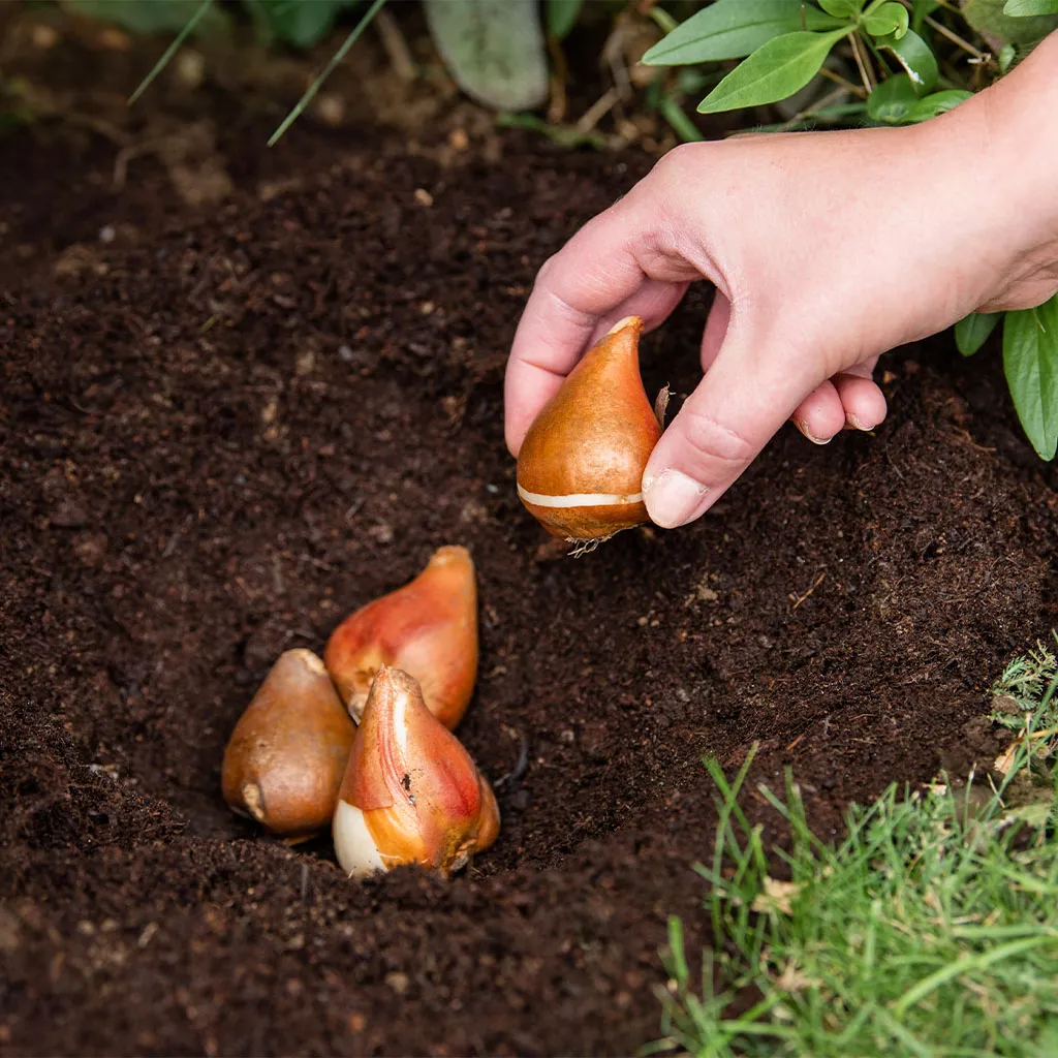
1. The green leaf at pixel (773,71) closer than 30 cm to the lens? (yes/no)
no
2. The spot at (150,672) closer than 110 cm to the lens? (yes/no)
yes
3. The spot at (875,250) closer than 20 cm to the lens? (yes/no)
no
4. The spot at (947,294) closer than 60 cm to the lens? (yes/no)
yes
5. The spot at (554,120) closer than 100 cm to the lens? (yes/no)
yes
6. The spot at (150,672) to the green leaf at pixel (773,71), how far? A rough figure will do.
26 cm
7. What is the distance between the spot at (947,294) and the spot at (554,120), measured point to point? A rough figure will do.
23 cm
